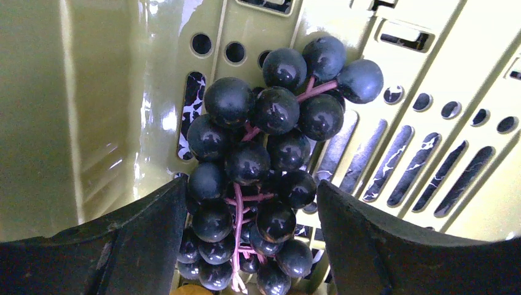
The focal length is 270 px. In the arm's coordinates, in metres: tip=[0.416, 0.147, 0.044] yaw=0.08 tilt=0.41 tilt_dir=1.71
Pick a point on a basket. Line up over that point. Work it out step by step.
Basket: at (131, 55)
Where the gripper would land: (252, 183)
Error right in the image ≈ -0.054 m
Error up in the image ≈ 0.069 m
Image right, in the arm's axes = (cos(yaw), sin(yaw)) = (cos(0.08), sin(0.08)) = (0.997, 0.080)
Image up, in the arm's axes = (-sin(yaw), cos(yaw)) = (-0.080, 0.997)
Move = error right × image right + error up × image up = -0.054 × (0.997, 0.080) + 0.069 × (-0.080, 0.997) = (-0.059, 0.064) m
Target = tip + move = (0.416, 0.147) + (-0.059, 0.064) = (0.357, 0.211) m
Distance to move = √((-0.059)² + 0.064²) = 0.087 m
Lined up already (within 0.02 m)? 0.087 ≥ 0.02, so no
